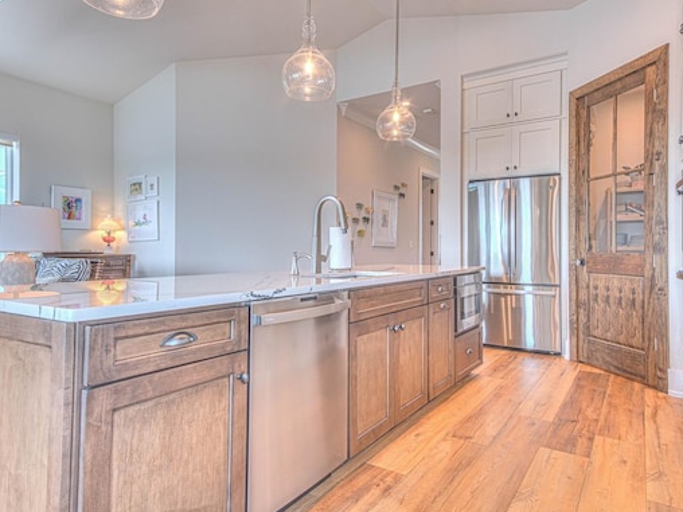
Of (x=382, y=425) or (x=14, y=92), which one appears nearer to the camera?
(x=382, y=425)

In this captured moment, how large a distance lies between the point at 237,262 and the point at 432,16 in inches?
138

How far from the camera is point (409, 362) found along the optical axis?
2437mm

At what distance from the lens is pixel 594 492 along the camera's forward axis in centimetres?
183

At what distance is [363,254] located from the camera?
564cm

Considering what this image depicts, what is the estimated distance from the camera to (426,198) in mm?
7642

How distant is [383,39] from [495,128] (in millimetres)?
1661

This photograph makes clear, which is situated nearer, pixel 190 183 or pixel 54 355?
pixel 54 355

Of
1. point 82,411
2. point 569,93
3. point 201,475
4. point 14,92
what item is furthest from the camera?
point 14,92

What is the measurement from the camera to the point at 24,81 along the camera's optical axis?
532cm

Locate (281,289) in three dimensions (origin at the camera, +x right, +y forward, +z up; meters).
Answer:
(-0.21, 1.57, -0.12)

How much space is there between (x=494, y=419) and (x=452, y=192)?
2.55m

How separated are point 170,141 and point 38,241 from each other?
300cm

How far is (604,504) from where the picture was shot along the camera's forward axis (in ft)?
5.71

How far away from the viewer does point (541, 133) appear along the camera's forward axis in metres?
4.08

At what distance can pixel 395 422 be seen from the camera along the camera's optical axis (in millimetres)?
2322

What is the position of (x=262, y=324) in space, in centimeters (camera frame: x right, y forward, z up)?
(-26, 149, -23)

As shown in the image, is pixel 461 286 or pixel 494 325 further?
pixel 494 325

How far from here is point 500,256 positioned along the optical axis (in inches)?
170

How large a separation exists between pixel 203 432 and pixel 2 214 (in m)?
2.15

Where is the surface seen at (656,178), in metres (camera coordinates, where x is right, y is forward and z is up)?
(2.25, 3.10, 0.56)

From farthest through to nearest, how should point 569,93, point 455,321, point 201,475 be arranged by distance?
point 569,93
point 455,321
point 201,475

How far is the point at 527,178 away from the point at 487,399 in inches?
88.0
